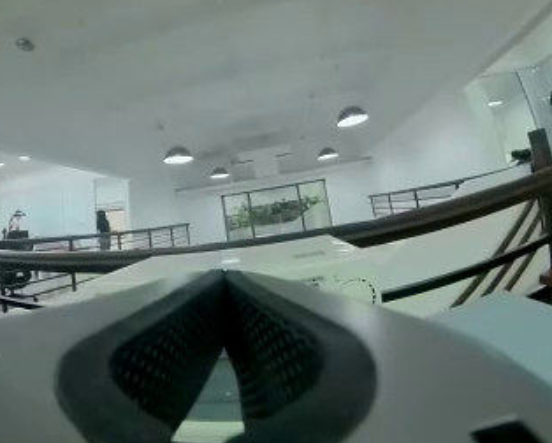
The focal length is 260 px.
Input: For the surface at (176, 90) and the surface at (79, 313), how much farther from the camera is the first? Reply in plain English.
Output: Relative to the camera, the surface at (176, 90) is deeper than the surface at (79, 313) by 3.59 m.
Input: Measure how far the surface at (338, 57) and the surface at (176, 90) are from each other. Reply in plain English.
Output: The distance separating the surface at (338, 57) and the surface at (176, 90) is roughly 2.68 m.
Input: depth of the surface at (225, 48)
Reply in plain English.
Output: From the lens, the surface at (225, 48) is about 3.06 m away.
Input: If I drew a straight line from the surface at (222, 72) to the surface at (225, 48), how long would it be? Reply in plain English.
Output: The distance of the surface at (222, 72) from the surface at (225, 48) is about 0.49 m.
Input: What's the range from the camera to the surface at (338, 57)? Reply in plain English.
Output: In this image, the depth of the surface at (338, 57) is roughly 3.66 m.
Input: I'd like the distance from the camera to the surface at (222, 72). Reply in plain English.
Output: By my estimate, the surface at (222, 72) is 3.52 m from the camera.
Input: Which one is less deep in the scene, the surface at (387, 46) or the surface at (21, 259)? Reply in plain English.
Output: In this photo, of the surface at (387, 46) and the surface at (21, 259), the one closer to the camera is the surface at (21, 259).
